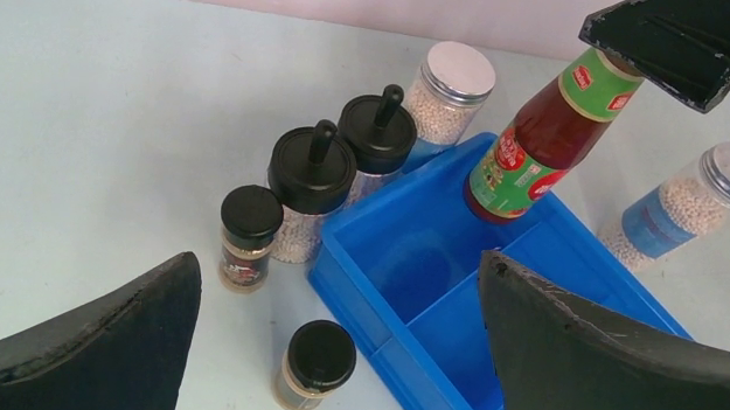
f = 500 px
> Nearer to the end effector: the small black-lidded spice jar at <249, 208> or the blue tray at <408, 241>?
the small black-lidded spice jar
